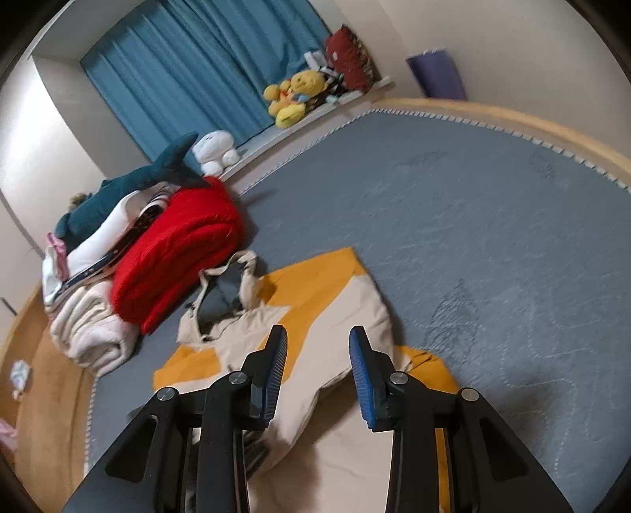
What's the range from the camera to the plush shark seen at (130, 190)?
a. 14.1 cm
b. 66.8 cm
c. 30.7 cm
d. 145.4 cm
b
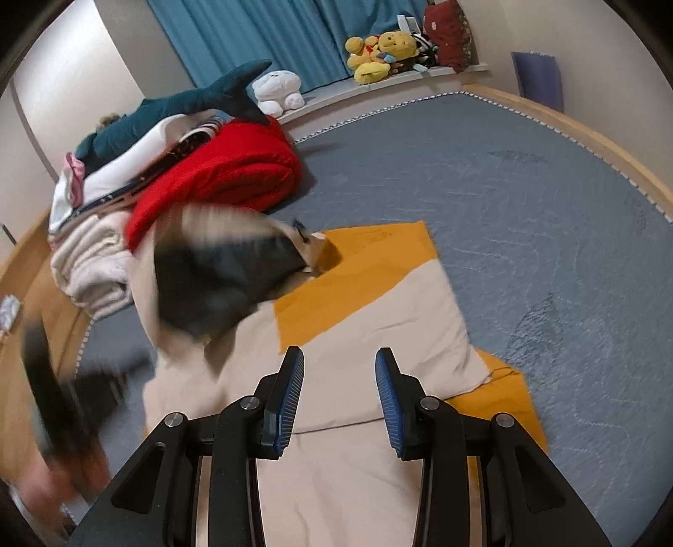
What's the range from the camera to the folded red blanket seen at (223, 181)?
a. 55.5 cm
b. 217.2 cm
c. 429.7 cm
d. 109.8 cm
a
